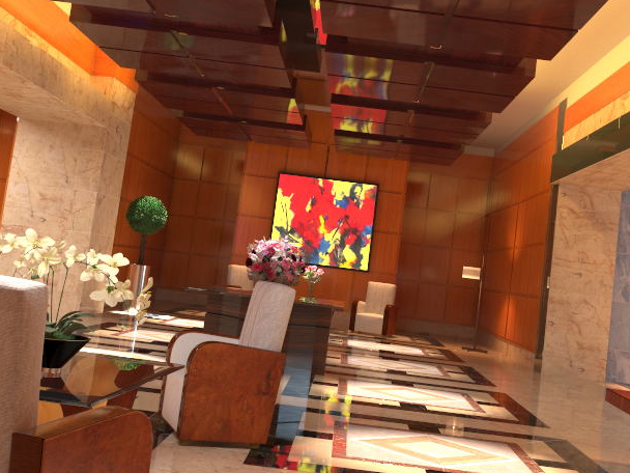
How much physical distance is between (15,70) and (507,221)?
1014cm

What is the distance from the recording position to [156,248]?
1961cm

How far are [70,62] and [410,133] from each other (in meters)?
5.01

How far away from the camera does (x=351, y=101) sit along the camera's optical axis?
1215cm

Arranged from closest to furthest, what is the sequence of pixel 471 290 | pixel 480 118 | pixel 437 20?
pixel 437 20 → pixel 480 118 → pixel 471 290

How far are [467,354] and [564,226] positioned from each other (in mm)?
3089

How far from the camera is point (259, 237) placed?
59.2 ft

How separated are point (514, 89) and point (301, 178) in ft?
27.8

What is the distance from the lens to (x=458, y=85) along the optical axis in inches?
396

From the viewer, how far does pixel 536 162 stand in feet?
48.8

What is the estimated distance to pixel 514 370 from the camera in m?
13.1

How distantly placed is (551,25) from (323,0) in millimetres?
1887

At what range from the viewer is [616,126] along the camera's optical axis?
10128 mm

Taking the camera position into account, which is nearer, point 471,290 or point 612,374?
point 612,374

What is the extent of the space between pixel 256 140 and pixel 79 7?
7.70m

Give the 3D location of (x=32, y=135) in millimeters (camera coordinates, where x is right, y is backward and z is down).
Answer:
(-4109, -13491, -1480)

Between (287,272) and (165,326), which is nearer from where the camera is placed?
(287,272)

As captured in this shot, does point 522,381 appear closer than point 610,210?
Yes

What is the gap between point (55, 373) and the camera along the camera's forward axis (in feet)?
13.6

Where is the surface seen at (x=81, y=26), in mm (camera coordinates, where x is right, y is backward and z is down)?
(-2440, -9562, -2193)

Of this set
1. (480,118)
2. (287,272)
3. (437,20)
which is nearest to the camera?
(437,20)

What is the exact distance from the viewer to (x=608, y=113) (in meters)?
10.9

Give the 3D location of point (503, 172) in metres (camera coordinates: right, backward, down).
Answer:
(3.78, -18.26, -1.28)
